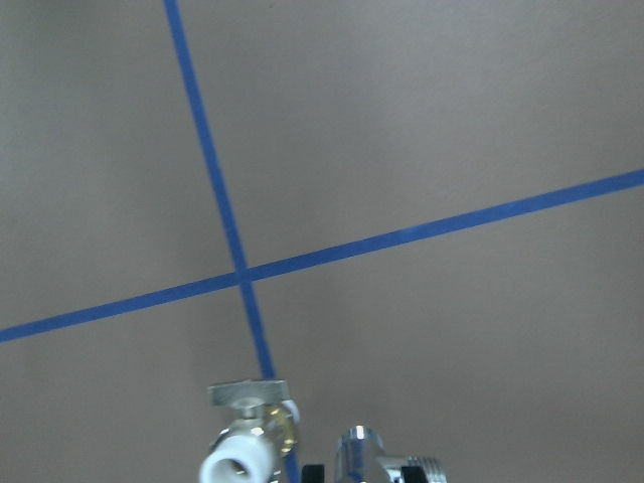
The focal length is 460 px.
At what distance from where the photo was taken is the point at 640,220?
0.976 ft

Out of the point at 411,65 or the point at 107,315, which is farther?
the point at 107,315

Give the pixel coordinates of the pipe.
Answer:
(364, 458)

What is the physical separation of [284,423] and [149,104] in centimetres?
25.2

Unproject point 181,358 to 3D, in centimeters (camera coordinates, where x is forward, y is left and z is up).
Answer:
(34.9, 10.6, -8.9)

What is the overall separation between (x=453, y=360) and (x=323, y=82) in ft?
0.704

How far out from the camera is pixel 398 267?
0.322m

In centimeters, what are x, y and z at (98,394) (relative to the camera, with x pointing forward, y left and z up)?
(36.0, 17.4, -12.1)

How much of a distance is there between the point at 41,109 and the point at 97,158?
6.4 cm

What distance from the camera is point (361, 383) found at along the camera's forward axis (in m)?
0.326

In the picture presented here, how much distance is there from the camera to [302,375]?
1.094ft

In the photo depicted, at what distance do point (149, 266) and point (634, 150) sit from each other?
34.6cm

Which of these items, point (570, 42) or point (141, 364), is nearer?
point (570, 42)

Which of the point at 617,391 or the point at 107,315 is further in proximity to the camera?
the point at 107,315

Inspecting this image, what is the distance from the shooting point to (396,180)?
32.3cm

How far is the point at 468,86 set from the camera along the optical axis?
31.5 centimetres

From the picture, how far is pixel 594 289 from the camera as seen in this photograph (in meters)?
0.302

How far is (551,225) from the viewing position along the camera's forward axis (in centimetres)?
30.6
